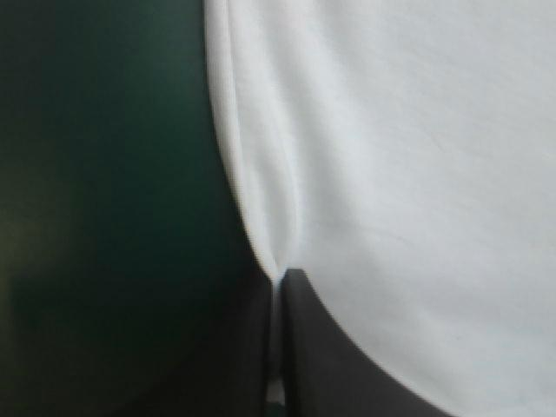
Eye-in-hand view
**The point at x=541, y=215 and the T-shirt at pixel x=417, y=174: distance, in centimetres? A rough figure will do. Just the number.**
4

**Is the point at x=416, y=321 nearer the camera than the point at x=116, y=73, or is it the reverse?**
point at x=116, y=73

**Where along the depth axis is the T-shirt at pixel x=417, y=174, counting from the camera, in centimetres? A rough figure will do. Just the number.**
12

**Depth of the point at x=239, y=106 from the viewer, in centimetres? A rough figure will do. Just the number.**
11

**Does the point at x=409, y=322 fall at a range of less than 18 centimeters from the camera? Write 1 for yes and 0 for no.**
1

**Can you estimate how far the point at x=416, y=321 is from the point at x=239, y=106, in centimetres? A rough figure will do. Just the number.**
8

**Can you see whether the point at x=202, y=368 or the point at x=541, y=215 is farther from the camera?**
point at x=541, y=215

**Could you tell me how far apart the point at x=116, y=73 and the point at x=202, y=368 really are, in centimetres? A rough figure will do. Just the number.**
7

